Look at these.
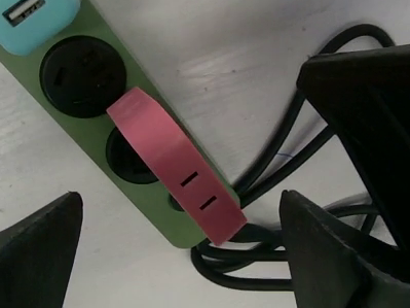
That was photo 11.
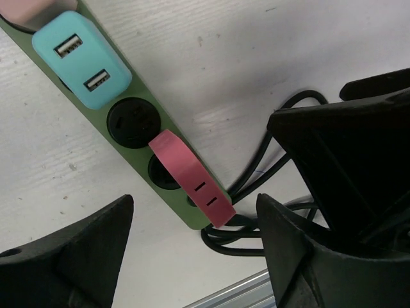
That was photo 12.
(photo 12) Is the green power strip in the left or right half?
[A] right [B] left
B

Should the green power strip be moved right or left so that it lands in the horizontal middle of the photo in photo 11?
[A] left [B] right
B

